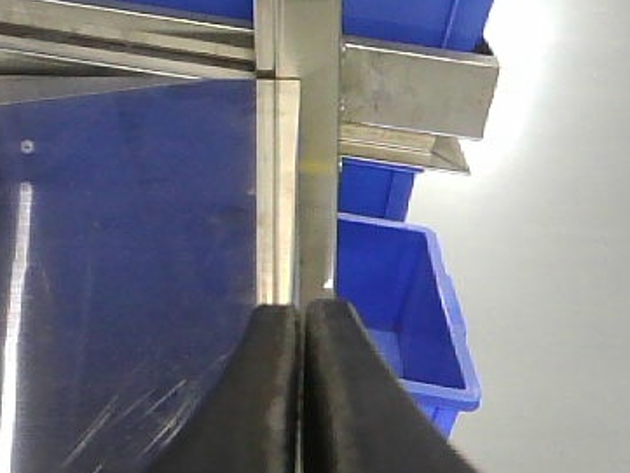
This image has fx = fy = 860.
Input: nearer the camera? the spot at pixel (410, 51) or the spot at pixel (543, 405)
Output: The spot at pixel (410, 51).
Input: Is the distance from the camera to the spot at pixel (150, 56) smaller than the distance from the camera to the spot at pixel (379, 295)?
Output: Yes.
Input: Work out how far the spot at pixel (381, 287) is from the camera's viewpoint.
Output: 4.5 feet.
